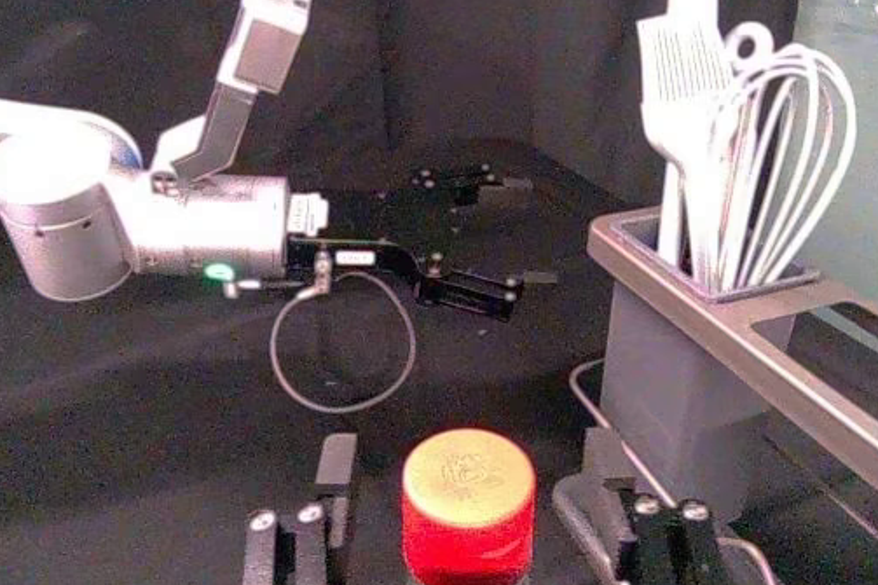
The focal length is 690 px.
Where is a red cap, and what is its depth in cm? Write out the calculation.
Position in the image: (470, 514)
Opposite edges: (400, 514), (535, 514)
Size in the image = 535 − 400 = 135 px
Real size ≈ 2.9 cm
Depth = focal length × real size / size in the image = 690 × 2.9 / 135 = 14.8 cm
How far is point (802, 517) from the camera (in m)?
0.35
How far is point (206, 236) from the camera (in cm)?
36.0
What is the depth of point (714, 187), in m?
0.25
